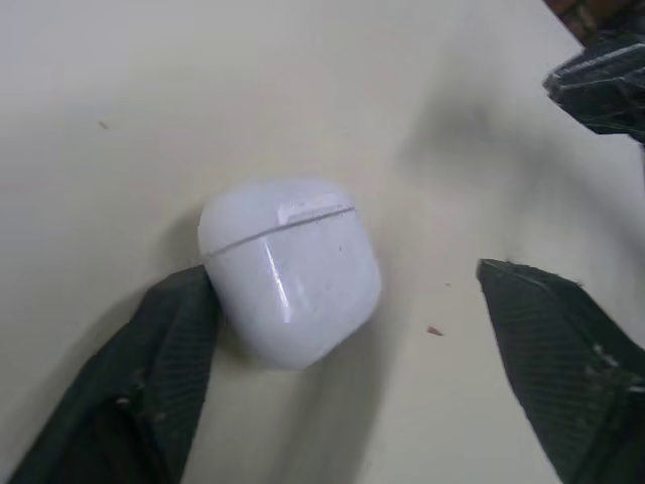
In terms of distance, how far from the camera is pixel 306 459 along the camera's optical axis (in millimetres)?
91

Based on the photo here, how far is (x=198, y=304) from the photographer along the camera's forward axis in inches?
3.08

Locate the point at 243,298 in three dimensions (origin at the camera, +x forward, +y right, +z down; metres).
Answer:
(0.079, -0.016, 0.011)

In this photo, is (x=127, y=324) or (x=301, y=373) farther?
(x=301, y=373)

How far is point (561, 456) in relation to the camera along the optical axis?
0.068 m

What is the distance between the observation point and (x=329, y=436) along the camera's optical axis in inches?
3.77

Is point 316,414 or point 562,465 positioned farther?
point 316,414

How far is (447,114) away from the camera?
191mm

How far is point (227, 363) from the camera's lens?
91 millimetres

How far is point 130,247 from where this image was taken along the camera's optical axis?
0.089 metres

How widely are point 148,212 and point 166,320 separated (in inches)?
1.44

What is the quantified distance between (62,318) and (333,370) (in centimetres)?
6.2

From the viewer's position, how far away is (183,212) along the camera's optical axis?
99mm

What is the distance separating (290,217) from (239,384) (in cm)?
4.0

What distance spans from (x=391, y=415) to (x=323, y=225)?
5.5 centimetres

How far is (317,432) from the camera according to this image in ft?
0.312

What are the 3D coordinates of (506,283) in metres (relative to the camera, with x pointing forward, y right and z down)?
(0.087, 0.040, 0.009)

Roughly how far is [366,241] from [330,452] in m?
0.051

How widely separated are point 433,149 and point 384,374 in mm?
105

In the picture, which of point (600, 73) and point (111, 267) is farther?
point (600, 73)

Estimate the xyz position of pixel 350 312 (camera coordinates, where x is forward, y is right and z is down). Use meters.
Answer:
(0.087, 0.006, 0.015)
